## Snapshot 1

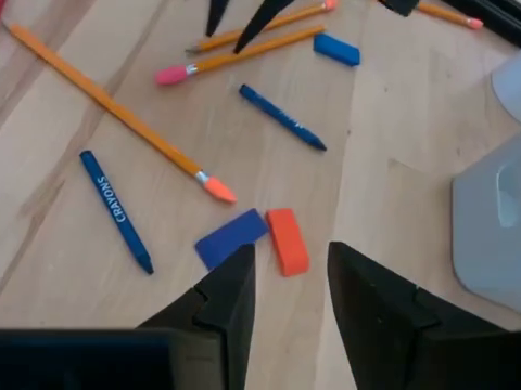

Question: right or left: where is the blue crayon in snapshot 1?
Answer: left

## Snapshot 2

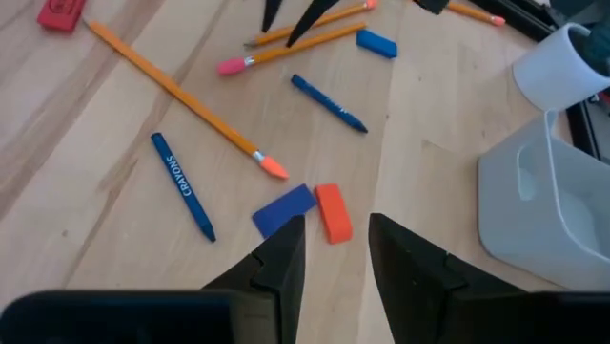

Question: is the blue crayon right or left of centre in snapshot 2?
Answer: left

